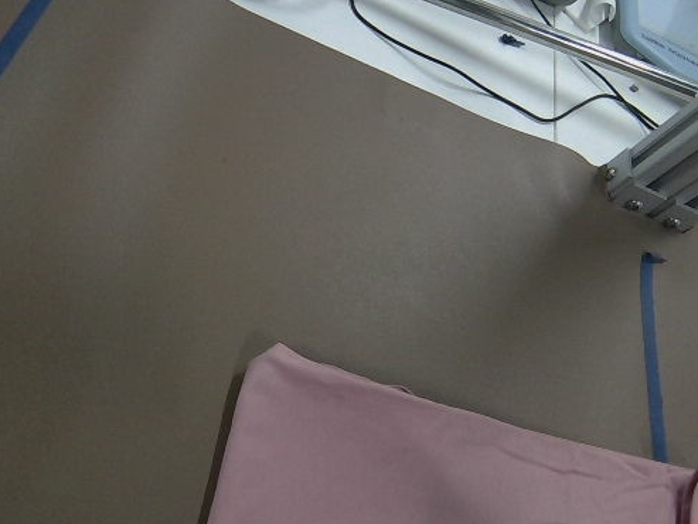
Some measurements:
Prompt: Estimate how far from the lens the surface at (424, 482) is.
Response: Looks like 31.0 centimetres.

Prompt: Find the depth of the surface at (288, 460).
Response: Around 28.7 centimetres.

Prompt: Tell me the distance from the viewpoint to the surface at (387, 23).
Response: Roughly 62.6 centimetres from the viewpoint.

